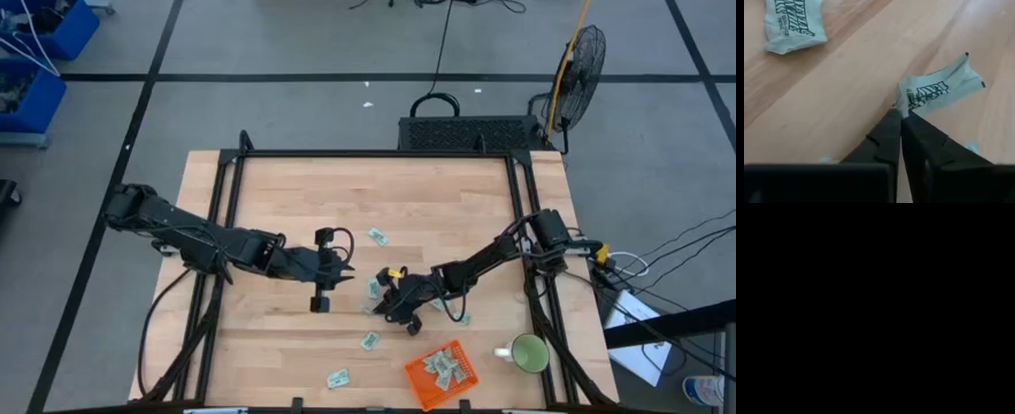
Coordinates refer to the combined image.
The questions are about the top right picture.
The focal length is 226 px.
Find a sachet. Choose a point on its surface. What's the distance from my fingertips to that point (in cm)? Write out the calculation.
Where the fingertips would meet: at (899, 119), depth ≈ 10.9 cm
Sachet: at (938, 89), depth ≈ 12.4 cm
Ahead = object depth - fingertip depth = 12.4 - 10.9 = 1.5 cm
Right of the fingertips ≈ 2.3 cm
Down from the fingertips ≈ -1.4 cm
Straight-line distance = √(ahead² + right² + down²) = √(1.5² + 2.3² + (-1.4)²) = 3.1 cm
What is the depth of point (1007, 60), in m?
0.178
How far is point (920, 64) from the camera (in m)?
0.138
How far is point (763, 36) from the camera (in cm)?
10.7
